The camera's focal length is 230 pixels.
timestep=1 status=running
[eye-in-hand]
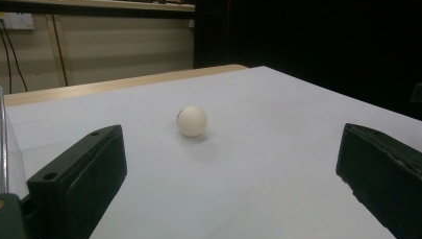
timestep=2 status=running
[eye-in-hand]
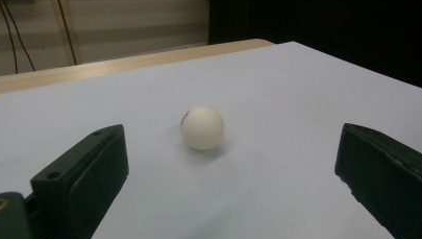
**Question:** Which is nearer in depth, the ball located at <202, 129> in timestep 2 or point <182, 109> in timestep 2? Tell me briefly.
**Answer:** The ball located at <202, 129> in timestep 2.

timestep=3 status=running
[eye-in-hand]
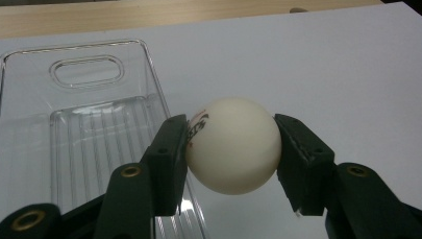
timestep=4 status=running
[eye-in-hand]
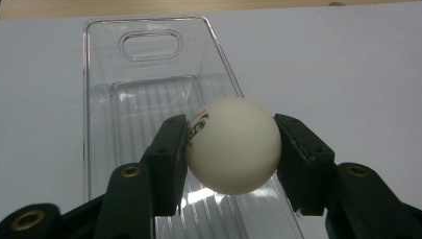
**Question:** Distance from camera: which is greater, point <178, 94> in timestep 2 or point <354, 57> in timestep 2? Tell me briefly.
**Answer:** Point <354, 57> in timestep 2 is more distant.

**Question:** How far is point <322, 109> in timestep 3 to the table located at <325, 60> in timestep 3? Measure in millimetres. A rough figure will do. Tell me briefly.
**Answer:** Estimated: 94mm.

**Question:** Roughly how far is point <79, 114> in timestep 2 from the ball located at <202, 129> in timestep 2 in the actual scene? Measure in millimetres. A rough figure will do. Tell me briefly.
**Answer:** Roughly 141mm in a straight line.

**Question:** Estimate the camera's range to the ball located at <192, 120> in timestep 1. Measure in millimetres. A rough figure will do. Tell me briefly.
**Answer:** That's 281mm.

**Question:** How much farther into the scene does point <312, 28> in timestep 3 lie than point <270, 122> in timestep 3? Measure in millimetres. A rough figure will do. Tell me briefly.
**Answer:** It's 296mm farther away.

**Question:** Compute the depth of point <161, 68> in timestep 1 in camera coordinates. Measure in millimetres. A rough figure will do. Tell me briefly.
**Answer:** That's 1738mm.

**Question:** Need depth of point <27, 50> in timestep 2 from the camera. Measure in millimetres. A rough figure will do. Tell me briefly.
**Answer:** It's roughly 1140mm from the lens.

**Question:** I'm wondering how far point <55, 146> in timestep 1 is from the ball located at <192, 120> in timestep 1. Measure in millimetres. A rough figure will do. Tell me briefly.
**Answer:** Around 159mm, point to point.

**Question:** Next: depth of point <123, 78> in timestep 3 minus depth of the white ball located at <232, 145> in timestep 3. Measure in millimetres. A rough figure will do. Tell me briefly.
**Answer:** Looks like 150mm.

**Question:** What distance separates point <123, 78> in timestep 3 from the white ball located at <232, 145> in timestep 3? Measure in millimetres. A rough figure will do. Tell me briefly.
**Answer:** Close to 182mm.

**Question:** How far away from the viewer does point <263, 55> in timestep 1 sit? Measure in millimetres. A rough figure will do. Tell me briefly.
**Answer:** It's 1194mm away.

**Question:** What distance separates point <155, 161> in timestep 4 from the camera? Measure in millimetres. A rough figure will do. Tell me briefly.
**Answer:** That's 75mm.

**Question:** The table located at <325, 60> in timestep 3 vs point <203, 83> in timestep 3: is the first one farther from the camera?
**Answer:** yes

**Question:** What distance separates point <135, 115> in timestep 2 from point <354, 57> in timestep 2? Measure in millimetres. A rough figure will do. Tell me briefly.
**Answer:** Approximately 865mm.

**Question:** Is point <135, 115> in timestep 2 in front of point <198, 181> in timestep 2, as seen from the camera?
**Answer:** no

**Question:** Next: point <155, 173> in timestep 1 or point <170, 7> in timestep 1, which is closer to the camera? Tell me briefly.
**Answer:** Point <155, 173> in timestep 1 is nearer.

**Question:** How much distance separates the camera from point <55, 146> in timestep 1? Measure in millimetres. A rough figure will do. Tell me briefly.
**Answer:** That's 253mm.

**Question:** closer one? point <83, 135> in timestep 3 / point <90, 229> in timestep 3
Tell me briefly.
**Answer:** The closer one is point <90, 229> in timestep 3.

